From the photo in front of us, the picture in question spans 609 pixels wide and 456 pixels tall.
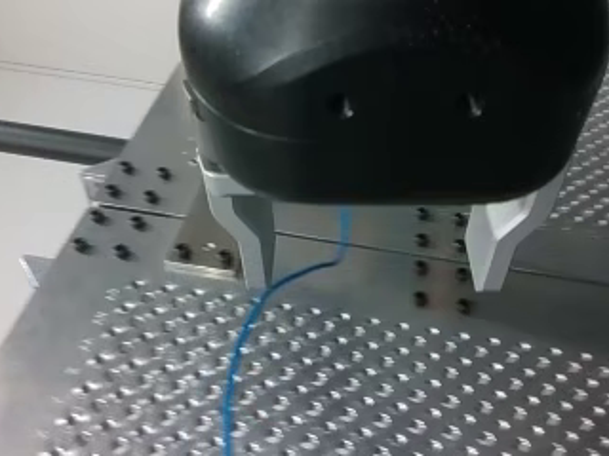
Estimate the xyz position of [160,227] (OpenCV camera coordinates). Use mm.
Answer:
(-106, -1, 436)

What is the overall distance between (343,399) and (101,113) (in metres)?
1.531

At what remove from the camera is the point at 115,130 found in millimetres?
1631

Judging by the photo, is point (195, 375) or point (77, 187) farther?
point (77, 187)

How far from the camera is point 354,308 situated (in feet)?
1.276

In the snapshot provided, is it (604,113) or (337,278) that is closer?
(337,278)

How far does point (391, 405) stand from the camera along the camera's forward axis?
33.8 cm

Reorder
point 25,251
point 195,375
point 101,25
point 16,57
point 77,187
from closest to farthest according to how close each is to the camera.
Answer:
point 195,375, point 25,251, point 77,187, point 101,25, point 16,57

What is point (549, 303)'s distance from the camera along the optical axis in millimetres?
402

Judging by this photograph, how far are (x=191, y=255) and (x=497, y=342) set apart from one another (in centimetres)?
21.8

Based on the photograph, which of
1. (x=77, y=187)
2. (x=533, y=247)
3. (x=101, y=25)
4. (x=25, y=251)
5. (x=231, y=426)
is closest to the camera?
(x=231, y=426)

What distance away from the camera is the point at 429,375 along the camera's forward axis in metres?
0.354

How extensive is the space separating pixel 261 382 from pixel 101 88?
1625 mm

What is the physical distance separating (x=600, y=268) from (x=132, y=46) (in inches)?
61.42

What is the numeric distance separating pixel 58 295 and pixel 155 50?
4.757 feet

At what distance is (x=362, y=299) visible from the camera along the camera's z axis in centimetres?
39.6

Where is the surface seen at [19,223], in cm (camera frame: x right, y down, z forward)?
(-66.4, -1.0, 139.2)

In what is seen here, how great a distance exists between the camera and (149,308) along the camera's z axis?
0.381m

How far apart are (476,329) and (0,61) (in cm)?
185.5

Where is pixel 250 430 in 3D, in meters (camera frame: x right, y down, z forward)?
(-0.030, 0.113, 0.322)

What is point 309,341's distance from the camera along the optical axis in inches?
14.50

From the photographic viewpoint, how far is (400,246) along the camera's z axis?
435mm
